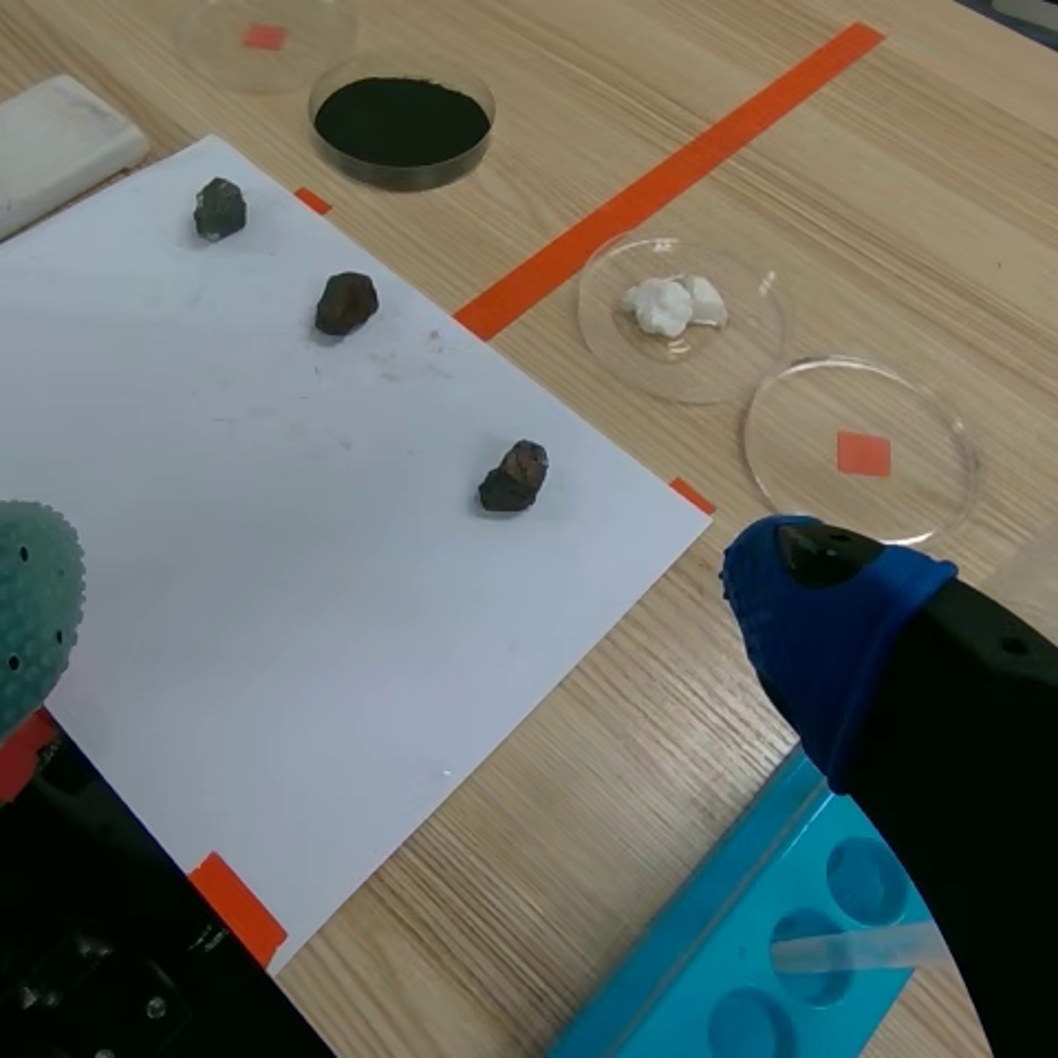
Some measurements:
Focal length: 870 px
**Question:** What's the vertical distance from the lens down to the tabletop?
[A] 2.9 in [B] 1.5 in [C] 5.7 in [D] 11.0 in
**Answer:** [D]

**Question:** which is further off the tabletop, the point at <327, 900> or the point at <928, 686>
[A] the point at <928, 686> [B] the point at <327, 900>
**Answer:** [A]

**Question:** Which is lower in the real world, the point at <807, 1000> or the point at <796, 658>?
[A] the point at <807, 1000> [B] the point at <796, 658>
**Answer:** [A]

